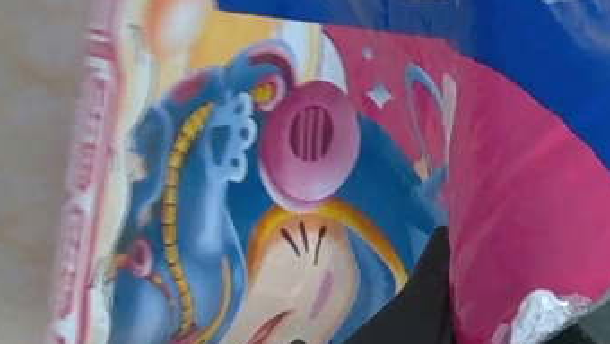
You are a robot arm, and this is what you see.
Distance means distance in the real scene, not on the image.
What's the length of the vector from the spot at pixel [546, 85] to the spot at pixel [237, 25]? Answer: The segment joining the spot at pixel [546, 85] and the spot at pixel [237, 25] has a length of 9.9 centimetres.
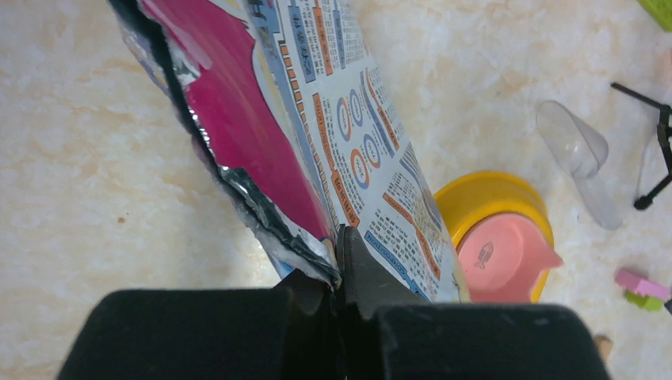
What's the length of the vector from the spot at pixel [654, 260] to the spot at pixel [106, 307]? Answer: The segment joining the spot at pixel [654, 260] and the spot at pixel [106, 307] has a length of 72.2 centimetres.
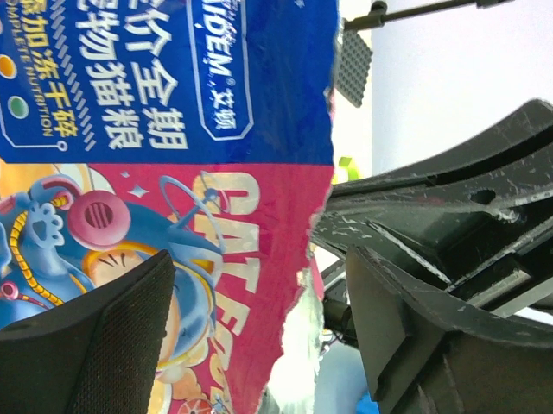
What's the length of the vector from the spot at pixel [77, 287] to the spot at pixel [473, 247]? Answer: The segment joining the spot at pixel [77, 287] and the spot at pixel [473, 247] has a length of 21.3 centimetres.
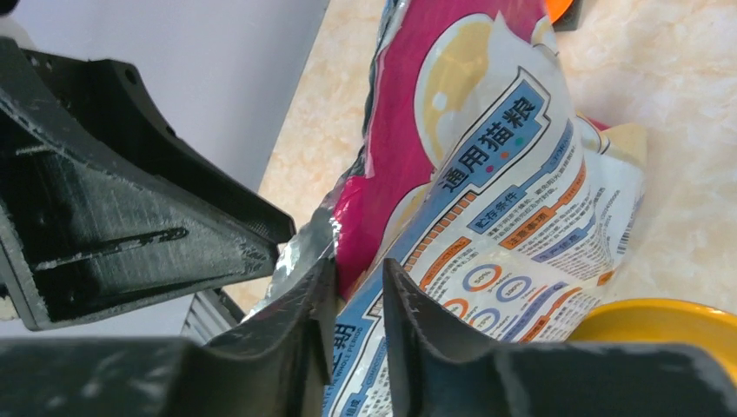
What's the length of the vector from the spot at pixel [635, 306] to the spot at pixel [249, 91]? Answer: The segment joining the spot at pixel [635, 306] and the spot at pixel [249, 91] has a length of 58.8 centimetres.
